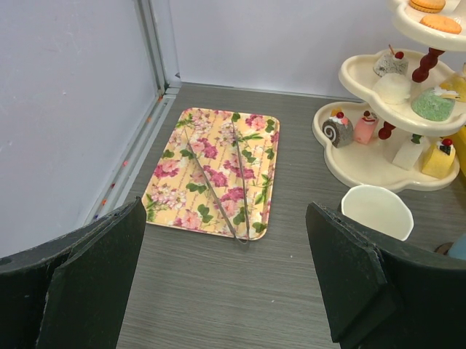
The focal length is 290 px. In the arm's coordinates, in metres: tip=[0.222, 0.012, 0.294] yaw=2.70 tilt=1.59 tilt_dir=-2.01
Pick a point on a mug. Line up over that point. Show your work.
Mug: at (376, 207)
Spot straight below the gripper: (231, 335)
Gap right in the picture: about 0.190 m
Gap up in the picture: about 0.127 m
Picture right, in the arm's axes = (cos(yaw), sin(yaw)) = (cos(2.70), sin(2.70)) = (-0.904, 0.427)
Picture up, in the arm's axes = (-sin(yaw), cos(yaw)) = (-0.427, -0.904)
Move = gap right * picture right + gap up * picture up = 0.190 * (-0.904, 0.427) + 0.127 * (-0.427, -0.904) = (-0.226, -0.034) m
New position = tip + move = (0.222, 0.012) + (-0.226, -0.034) = (-0.004, -0.022) m
Length of the move = sqrt((-0.226)^2 + (-0.034)^2) = 0.229 m
Lined up before moving (within 0.02 m)? 0.229 >= 0.02, so no
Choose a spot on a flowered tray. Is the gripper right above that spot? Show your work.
Flowered tray: at (177, 200)
Spot straight below the gripper: (231, 335)
Gap right in the picture: about -0.091 m
Gap up in the picture: about 0.207 m
Picture right, in the arm's axes = (cos(yaw), sin(yaw)) = (cos(2.70), sin(2.70)) = (-0.904, 0.427)
Picture up, in the arm's axes = (-sin(yaw), cos(yaw)) = (-0.427, -0.904)
Move = gap right * picture right + gap up * picture up = -0.091 * (-0.904, 0.427) + 0.207 * (-0.427, -0.904) = (-0.006, -0.226) m
New position = tip + move = (0.222, 0.012) + (-0.006, -0.226) = (0.216, -0.214) m
Length of the move = sqrt((-0.006)^2 + (-0.226)^2) = 0.226 m
Lined up (within 0.02 m)? 0.226 >= 0.02, so no
